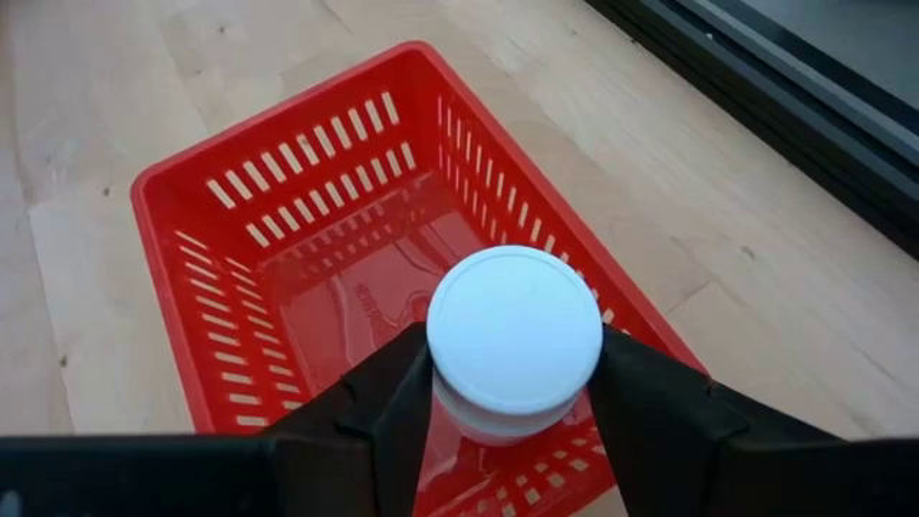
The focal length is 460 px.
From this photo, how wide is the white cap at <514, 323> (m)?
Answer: 0.035 meters
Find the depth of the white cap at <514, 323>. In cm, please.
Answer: 9.4 centimeters
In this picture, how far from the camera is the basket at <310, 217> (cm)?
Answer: 19.3 centimeters
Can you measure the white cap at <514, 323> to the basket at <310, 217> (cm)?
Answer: 12.7 centimeters
